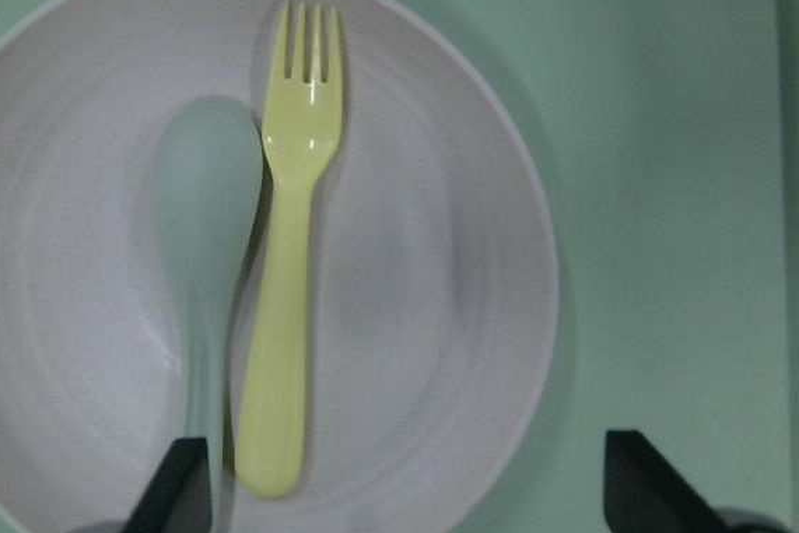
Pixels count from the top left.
For the tool to point directly at the plate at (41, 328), does it move up or down in the camera picture? up
Please say if the plate is on the left or right of the tool. left
I want to know the distance between the gripper fingertips and the fork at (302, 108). In cm, please. approx. 10.4 cm
How deep is the plate relative to the fingertips, in the gripper's pointing direction? In cm, please. approx. 5.7 cm
